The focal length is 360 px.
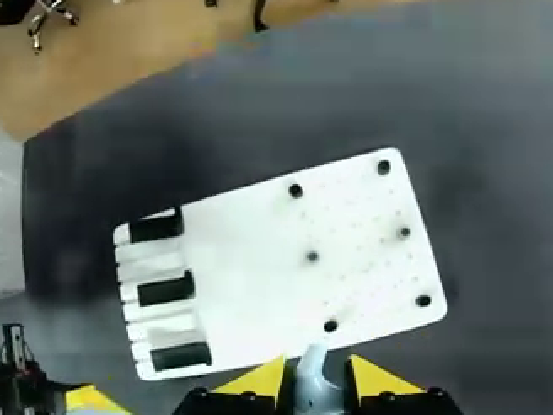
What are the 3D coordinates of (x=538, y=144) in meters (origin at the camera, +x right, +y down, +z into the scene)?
(0.260, -0.070, 0.286)

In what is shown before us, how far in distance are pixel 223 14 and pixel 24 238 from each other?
1340mm

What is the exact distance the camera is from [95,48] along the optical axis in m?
1.55

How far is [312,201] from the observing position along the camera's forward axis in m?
0.31

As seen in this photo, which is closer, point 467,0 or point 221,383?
point 221,383

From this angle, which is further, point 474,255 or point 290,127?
point 290,127

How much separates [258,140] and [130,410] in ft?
1.02

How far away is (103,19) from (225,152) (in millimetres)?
1852

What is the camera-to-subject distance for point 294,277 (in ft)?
0.99

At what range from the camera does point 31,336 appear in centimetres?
36.1

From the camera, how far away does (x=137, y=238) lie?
0.32 m

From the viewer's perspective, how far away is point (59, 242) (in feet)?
1.25

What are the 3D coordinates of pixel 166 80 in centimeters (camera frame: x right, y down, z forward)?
(-13.6, -15.3, 39.9)

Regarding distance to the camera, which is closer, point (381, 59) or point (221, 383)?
point (221, 383)

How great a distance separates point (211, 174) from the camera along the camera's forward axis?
35.1 centimetres

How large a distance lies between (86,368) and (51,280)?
0.376 ft

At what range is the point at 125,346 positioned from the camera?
0.33 metres

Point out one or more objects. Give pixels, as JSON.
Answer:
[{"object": "tiny pale earbud", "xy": [314, 383]}]
